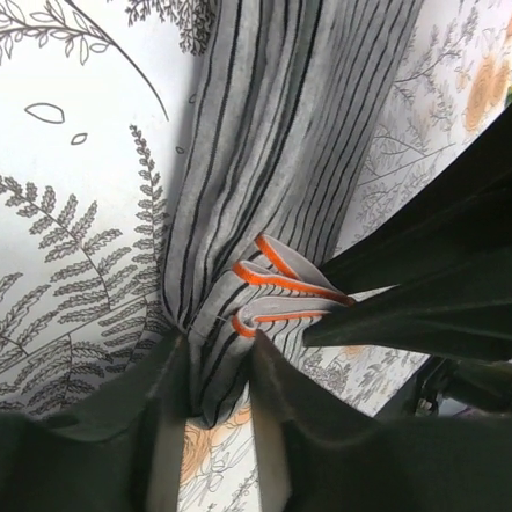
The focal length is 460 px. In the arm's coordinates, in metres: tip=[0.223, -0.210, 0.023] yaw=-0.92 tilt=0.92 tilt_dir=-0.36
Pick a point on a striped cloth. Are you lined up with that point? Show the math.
Striped cloth: at (295, 81)
Going straight down, the gripper lands at: (194, 325)
Error right in the picture ≈ 0.020 m
Error up in the picture ≈ 0.077 m
Picture right, in the arm's axes = (cos(yaw), sin(yaw)) = (cos(-0.92), sin(-0.92)) = (0.606, -0.796)
Picture up, in the arm's axes = (-sin(yaw), cos(yaw)) = (0.796, 0.606)
Move = error right × picture right + error up × picture up = 0.020 × (0.606, -0.796) + 0.077 × (0.796, 0.606) = (0.073, 0.031) m
Target = tip + move = (0.223, -0.210) + (0.073, 0.031) = (0.296, -0.179) m
Distance to move = √(0.073² + 0.031²) = 0.079 m
Lined up (within 0.02 m)? 0.079 ≥ 0.02, so no
